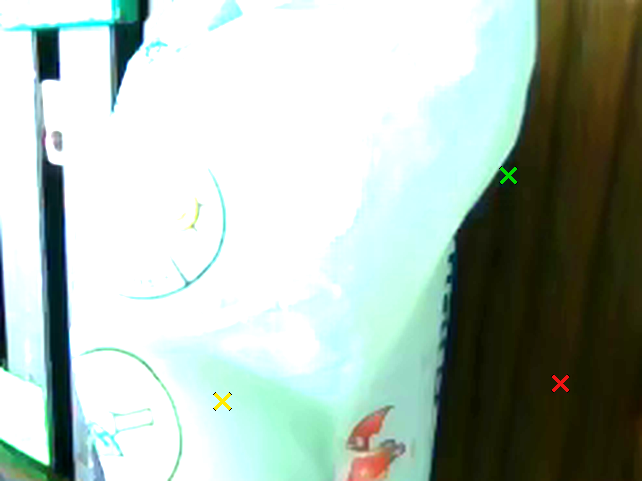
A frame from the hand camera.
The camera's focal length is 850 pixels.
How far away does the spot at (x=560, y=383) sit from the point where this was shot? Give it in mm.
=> Around 108 millimeters.
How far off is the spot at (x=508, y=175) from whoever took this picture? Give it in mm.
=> Estimated at 108 millimeters.
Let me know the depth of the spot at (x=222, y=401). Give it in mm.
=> I'd say 77 millimeters.
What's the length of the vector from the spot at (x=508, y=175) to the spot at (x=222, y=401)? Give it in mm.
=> The distance is about 50 millimeters.
